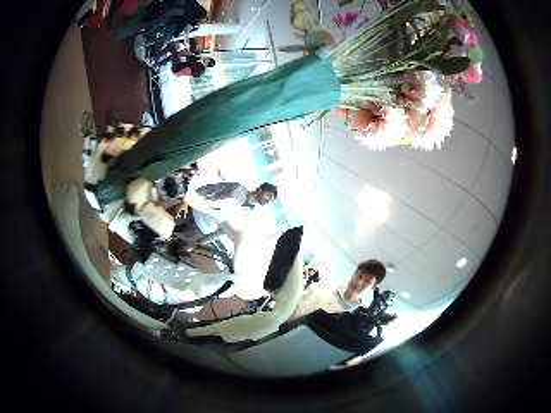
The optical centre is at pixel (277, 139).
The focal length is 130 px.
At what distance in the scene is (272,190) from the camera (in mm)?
1154

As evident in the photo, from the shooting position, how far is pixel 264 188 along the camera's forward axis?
3.780 ft

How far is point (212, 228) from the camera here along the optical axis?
3.056 ft

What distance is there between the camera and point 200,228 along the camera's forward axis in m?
0.872
